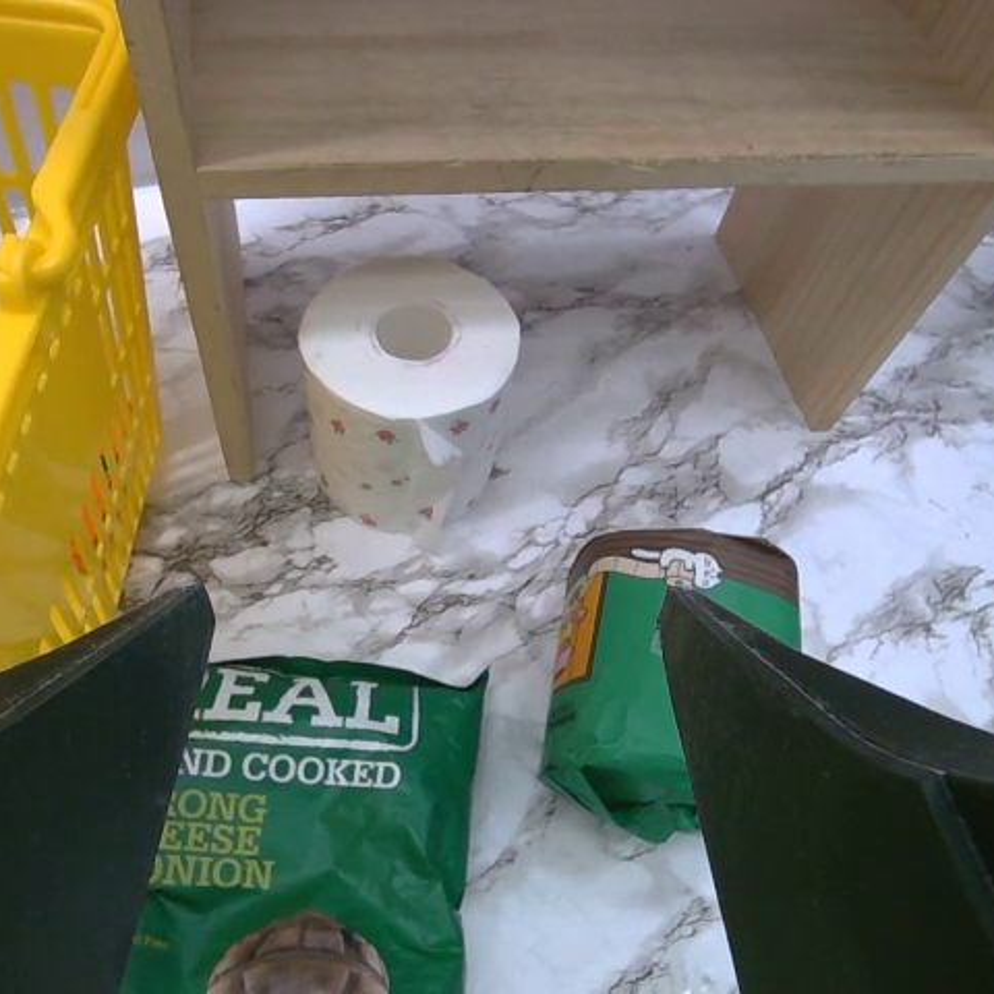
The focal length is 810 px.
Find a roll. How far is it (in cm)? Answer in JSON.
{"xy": [408, 340], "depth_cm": 41.8}
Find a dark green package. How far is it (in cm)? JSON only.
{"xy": [616, 761], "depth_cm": 32.7}
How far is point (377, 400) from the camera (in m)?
0.382
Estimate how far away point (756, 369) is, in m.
0.580
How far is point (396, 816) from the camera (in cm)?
35.1
